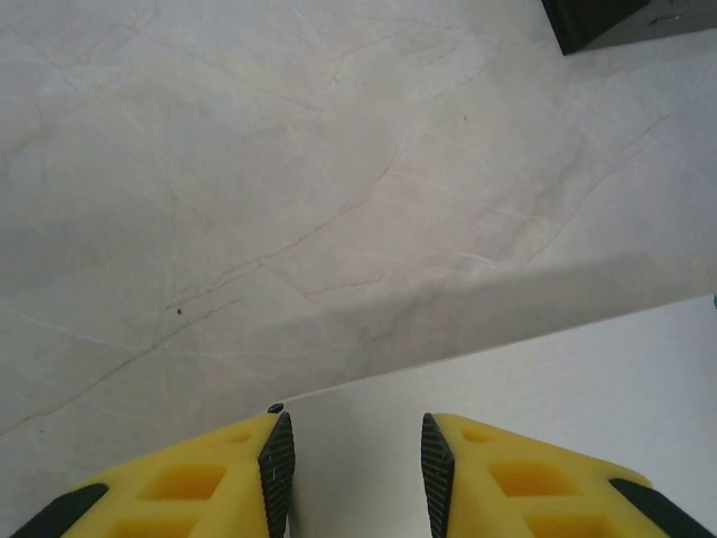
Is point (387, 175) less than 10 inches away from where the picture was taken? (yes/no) yes
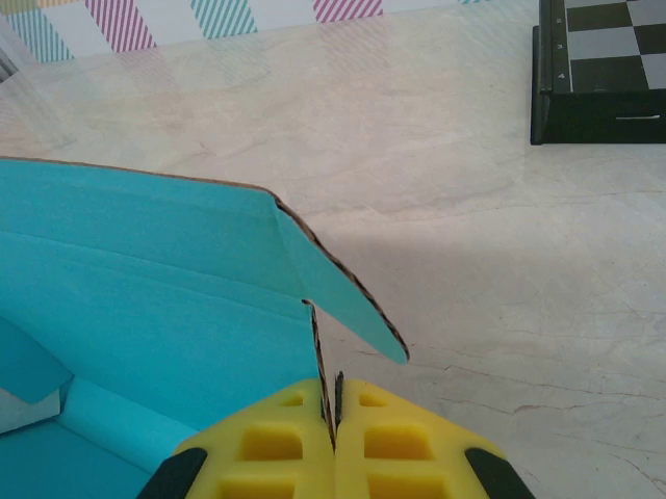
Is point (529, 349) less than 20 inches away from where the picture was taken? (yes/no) yes
